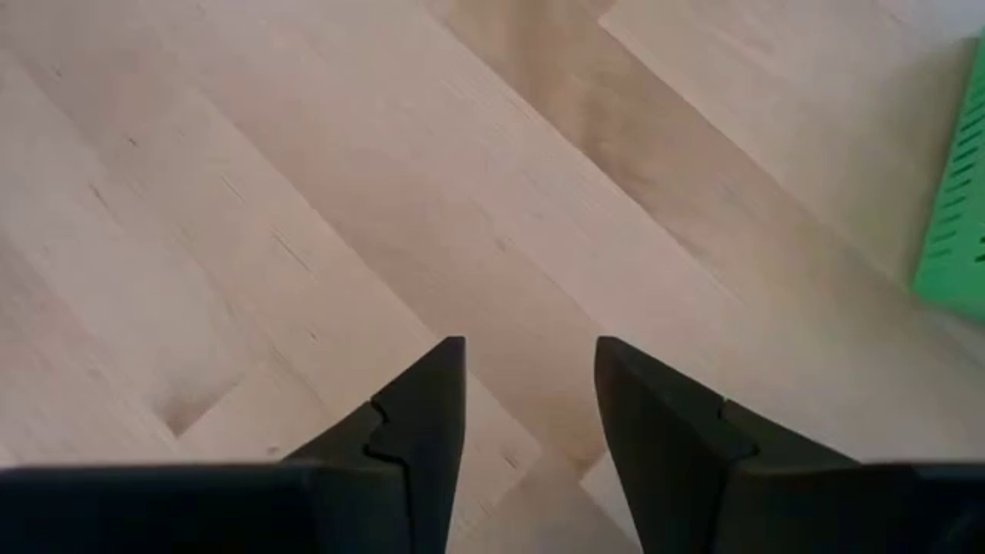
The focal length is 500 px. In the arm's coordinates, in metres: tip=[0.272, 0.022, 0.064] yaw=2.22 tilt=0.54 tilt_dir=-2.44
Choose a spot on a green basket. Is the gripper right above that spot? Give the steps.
Green basket: pixel (948, 282)
Where the gripper would land: (525, 362)
Error right in the picture ≈ 0.148 m
Error up in the picture ≈ 0.027 m
Picture right, in the arm's axes = (cos(yaw), sin(yaw)) = (cos(2.22), sin(2.22)) = (-0.605, 0.797)
Picture up, in the arm's axes = (-sin(yaw), cos(yaw)) = (-0.797, -0.605)
Move = error right × picture right + error up × picture up = 0.148 × (-0.605, 0.797) + 0.027 × (-0.797, -0.605) = (-0.111, 0.102) m
Goal = tip + move = (0.272, 0.022) + (-0.111, 0.102) = (0.161, 0.124) m
Distance to move = √((-0.111)² + 0.102²) = 0.151 m
Lined up (within 0.02 m)? 0.151 ≥ 0.02, so no
